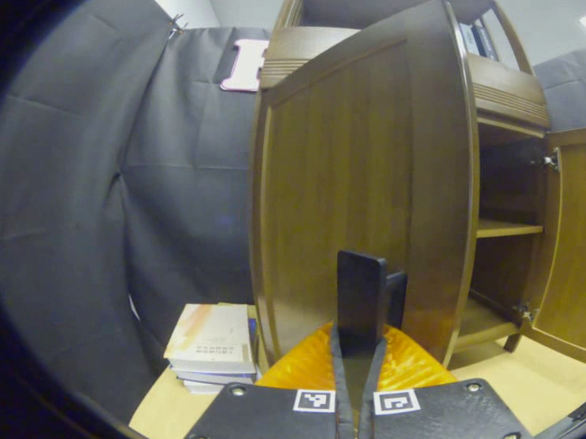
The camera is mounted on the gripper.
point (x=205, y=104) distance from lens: 87.8 centimetres
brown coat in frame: no
